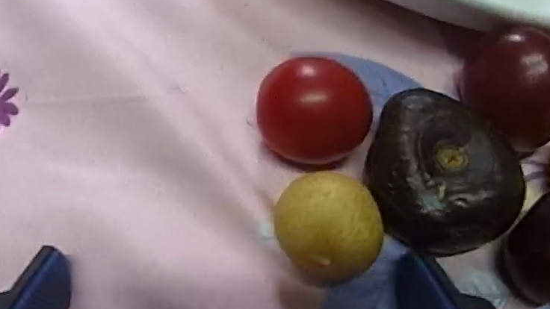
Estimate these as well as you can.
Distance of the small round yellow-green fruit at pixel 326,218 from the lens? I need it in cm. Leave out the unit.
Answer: 10.3
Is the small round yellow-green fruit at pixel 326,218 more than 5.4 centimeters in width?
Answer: no
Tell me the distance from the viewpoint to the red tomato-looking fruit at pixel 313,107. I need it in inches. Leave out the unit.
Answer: 4.7
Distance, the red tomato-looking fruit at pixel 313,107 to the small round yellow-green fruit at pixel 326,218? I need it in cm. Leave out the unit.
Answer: 3.1
